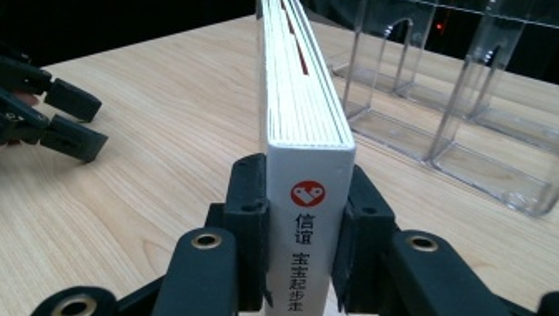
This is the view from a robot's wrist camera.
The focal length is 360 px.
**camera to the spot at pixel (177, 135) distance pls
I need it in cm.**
About 30.6cm from the camera.

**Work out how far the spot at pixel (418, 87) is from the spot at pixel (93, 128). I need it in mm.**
About 329mm.

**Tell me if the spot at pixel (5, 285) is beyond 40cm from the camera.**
No.

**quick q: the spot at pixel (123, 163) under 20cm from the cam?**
No.

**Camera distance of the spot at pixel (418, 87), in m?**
It's 0.401m away.

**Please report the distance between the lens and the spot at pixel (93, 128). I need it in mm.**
310mm.

